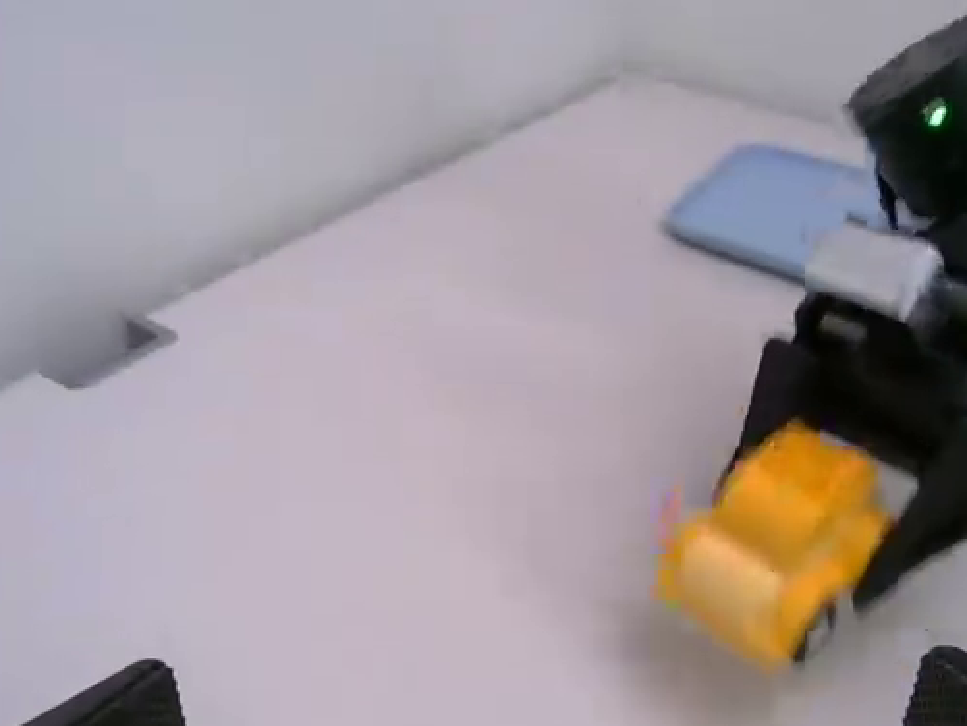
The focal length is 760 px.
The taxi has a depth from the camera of twenty-five centimetres.
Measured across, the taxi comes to six centimetres.
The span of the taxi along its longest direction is eight centimetres.
